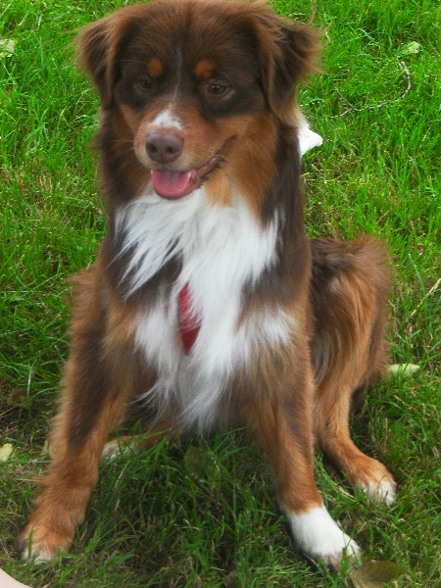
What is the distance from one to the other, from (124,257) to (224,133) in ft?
1.78

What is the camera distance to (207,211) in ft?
9.52

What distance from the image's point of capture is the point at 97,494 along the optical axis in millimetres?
3250

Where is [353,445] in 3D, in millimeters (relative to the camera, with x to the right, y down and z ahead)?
(510, 581, 3529)

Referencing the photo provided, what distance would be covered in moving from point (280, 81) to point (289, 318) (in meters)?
0.76

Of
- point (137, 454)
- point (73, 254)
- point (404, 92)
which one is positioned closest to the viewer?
point (137, 454)

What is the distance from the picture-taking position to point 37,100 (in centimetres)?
465

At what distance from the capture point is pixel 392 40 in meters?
5.29

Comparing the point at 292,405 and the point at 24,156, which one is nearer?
the point at 292,405

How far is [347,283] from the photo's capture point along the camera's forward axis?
11.7 feet

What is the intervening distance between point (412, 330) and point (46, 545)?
182 centimetres

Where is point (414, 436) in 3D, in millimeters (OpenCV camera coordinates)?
(757, 558, 3600)

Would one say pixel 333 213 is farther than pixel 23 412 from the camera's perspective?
Yes

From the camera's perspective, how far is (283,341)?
304 centimetres

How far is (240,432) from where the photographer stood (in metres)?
3.48

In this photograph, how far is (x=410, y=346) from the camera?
12.9ft

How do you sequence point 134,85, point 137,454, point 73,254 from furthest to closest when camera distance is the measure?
1. point 73,254
2. point 137,454
3. point 134,85

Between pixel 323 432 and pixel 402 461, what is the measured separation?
314 mm

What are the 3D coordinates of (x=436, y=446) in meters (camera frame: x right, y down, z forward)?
(0.83, 0.58, 3.53)

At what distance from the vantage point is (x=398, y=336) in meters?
3.96

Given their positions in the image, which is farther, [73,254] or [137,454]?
[73,254]

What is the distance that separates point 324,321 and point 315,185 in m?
1.16

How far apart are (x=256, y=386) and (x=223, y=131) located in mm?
889
